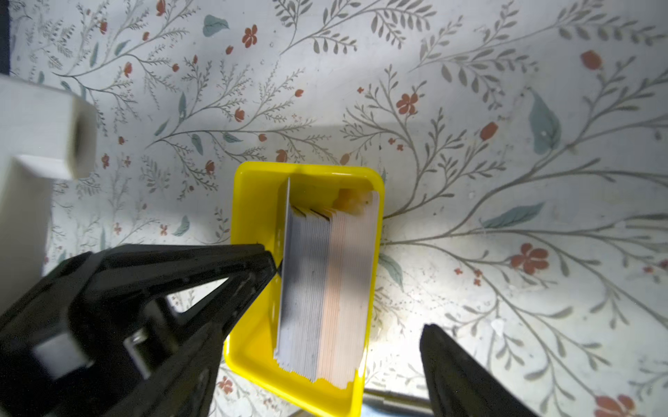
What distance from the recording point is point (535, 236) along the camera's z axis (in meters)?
0.124

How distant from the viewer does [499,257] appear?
13.1cm

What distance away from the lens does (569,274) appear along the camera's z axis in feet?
0.390

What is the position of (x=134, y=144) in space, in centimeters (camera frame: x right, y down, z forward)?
(-21.0, -6.2, 26.1)

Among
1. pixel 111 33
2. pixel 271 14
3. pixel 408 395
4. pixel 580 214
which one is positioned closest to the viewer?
pixel 580 214

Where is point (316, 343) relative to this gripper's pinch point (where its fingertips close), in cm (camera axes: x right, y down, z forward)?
(-0.3, 2.1, 3.2)

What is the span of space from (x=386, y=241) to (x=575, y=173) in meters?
0.101

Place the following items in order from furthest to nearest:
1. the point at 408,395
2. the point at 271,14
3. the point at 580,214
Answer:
1. the point at 271,14
2. the point at 408,395
3. the point at 580,214

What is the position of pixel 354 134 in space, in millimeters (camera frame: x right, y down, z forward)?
(22, -45, 162)

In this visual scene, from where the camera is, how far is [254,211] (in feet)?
0.518

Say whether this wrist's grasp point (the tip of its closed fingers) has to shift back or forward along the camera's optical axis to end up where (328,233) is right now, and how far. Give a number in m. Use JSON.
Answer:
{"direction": "forward", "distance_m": 0.030}

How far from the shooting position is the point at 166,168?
240mm

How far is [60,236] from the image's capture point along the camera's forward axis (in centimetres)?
33.3

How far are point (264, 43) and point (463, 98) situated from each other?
155mm

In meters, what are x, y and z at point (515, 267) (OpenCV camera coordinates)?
(0.106, 0.033, 0.128)

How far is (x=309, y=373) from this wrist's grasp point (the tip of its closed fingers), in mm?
51

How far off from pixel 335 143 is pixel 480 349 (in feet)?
0.488

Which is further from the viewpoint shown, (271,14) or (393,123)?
(271,14)

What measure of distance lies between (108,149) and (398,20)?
0.337m

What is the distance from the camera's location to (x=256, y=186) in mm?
154

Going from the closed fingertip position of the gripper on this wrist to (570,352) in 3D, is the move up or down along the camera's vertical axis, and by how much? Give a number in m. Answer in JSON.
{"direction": "down", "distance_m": 0.021}

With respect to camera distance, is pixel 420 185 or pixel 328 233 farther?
pixel 420 185

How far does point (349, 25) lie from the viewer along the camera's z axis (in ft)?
0.533

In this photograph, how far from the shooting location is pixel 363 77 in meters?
0.159

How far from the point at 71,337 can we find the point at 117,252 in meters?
0.052

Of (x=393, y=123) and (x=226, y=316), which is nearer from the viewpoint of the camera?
(x=226, y=316)

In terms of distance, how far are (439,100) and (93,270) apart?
0.197 m
